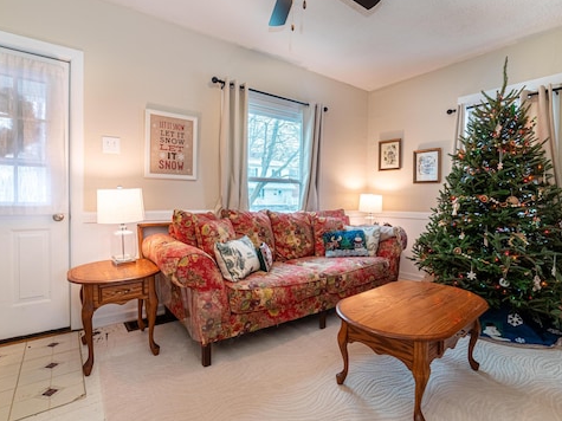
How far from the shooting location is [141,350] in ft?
6.90

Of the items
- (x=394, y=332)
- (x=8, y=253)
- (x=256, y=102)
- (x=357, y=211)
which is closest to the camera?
(x=394, y=332)

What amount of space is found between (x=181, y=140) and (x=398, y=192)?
2.93 meters

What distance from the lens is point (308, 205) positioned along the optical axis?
374cm

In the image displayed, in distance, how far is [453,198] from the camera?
262 centimetres

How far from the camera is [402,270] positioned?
13.4ft

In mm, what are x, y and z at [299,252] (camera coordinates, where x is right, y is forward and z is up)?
(193, 3070, -435)

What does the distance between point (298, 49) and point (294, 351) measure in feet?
9.82

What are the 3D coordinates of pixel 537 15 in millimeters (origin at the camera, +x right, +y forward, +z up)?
(2275, 2658, 1726)

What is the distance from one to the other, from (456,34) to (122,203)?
135 inches

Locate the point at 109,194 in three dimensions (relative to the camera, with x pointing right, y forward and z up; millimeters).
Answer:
(-1230, 2108, 114)

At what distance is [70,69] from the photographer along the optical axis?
233cm

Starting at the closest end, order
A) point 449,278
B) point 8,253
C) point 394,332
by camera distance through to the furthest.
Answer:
point 394,332 → point 8,253 → point 449,278

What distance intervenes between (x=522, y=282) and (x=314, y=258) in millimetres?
1682

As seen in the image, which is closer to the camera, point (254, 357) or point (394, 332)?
point (394, 332)

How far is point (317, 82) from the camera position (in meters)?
3.87

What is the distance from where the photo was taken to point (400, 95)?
162 inches

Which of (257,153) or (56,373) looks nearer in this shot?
(56,373)

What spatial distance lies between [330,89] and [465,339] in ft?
10.6

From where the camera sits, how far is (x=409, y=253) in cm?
406

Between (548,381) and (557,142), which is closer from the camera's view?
(548,381)

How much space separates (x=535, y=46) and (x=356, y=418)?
372 centimetres

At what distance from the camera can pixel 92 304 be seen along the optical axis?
71.9 inches
